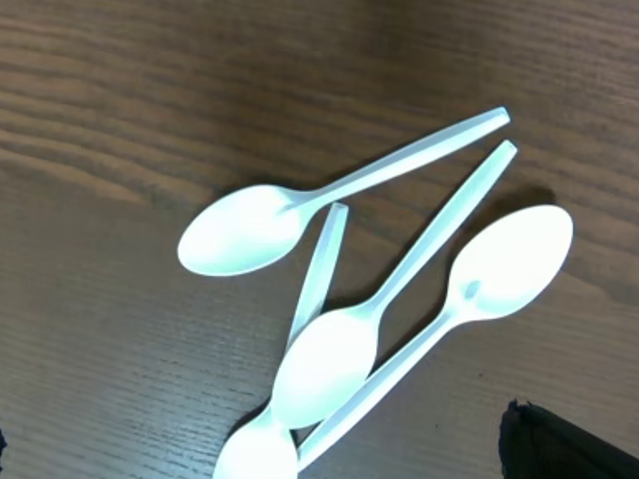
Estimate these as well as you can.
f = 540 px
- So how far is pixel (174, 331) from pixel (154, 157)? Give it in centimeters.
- 8.5cm
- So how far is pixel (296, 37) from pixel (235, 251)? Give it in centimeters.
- 11.0cm
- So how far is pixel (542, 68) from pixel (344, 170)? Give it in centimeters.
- 10.6cm
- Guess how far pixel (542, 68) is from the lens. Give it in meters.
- 0.272m
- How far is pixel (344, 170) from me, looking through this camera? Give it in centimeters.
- 26.2cm
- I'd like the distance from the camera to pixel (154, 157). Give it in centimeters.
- 25.6cm
